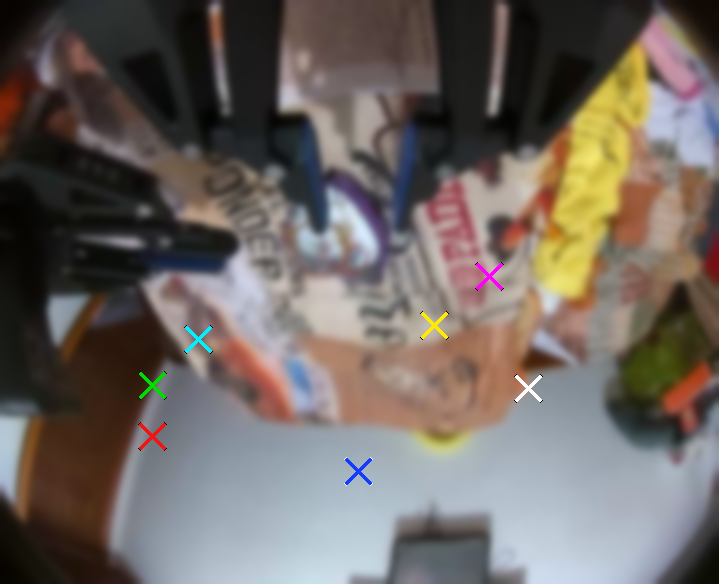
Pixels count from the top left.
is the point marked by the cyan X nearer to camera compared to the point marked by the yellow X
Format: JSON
{"estimate": false}

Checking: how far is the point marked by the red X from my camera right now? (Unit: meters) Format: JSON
{"estimate_m": 1.439}

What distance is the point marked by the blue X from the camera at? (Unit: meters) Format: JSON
{"estimate_m": 1.117}

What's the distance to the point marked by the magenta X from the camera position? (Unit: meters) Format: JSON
{"estimate_m": 0.262}

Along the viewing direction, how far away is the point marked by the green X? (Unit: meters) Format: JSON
{"estimate_m": 1.652}

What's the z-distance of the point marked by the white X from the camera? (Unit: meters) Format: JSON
{"estimate_m": 1.156}

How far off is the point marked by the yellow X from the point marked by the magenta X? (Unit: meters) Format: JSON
{"estimate_m": 0.134}

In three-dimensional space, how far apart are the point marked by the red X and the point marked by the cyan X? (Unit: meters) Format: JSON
{"estimate_m": 1.754}

